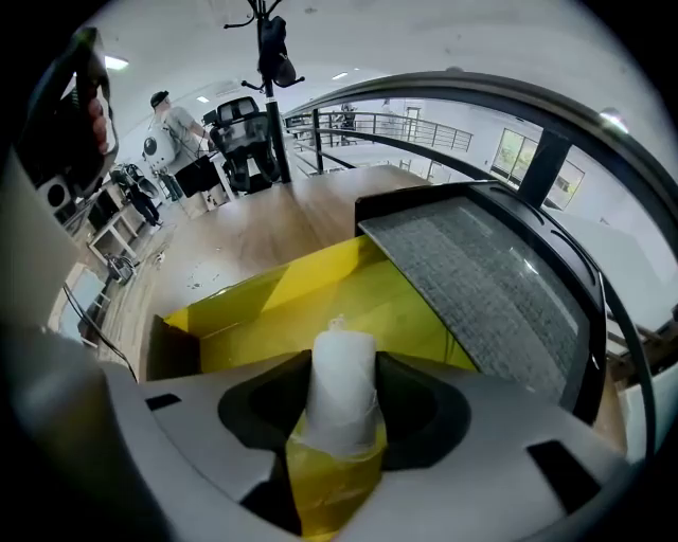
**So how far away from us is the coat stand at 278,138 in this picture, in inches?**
around 22.1 in

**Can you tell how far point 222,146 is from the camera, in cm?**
around 92.2 cm

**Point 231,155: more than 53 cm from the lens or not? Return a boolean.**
true

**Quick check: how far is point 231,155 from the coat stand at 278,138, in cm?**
around 85.1 cm

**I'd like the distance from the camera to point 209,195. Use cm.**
around 145.2 cm

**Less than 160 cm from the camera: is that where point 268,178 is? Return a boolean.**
true

